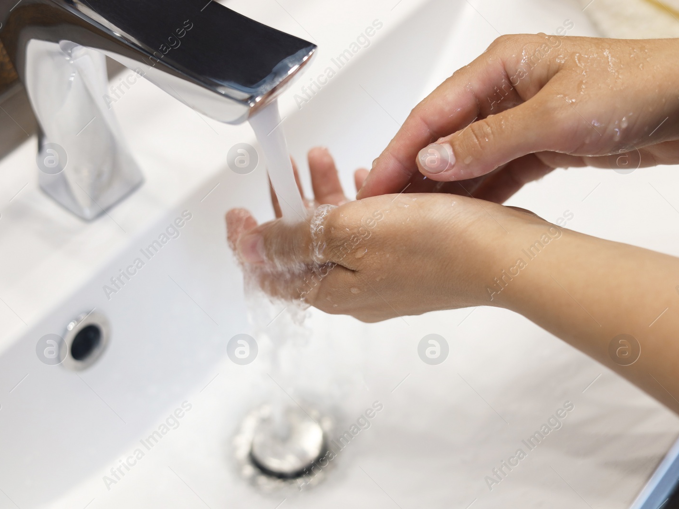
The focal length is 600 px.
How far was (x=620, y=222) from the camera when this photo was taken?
1.91 ft

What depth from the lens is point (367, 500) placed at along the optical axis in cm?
49

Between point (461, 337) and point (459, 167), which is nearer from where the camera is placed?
point (459, 167)

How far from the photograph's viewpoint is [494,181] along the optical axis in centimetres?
55

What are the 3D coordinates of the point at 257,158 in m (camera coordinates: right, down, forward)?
(-0.08, -0.09, 0.55)

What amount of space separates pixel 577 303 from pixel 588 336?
0.02m

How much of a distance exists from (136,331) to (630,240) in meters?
0.46

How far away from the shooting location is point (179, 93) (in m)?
0.32

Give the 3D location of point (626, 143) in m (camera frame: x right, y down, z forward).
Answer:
(0.21, -0.08, 0.44)

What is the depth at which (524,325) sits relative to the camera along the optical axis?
551mm

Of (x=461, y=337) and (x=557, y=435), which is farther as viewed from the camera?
(x=461, y=337)

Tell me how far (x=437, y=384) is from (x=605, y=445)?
0.15 metres

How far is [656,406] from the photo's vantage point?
1.53ft

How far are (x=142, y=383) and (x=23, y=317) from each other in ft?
0.42

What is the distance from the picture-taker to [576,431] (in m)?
0.47

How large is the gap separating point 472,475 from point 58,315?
13.5 inches

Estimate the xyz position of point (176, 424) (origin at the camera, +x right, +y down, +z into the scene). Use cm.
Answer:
(-15, 15, 55)

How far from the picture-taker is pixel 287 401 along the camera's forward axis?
1.85ft

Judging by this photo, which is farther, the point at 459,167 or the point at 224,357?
the point at 224,357

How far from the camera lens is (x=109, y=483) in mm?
503

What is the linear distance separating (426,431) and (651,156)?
308 mm

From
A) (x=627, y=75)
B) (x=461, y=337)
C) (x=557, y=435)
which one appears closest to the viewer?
(x=627, y=75)

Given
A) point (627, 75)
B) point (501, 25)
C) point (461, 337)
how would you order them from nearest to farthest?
point (627, 75) < point (461, 337) < point (501, 25)
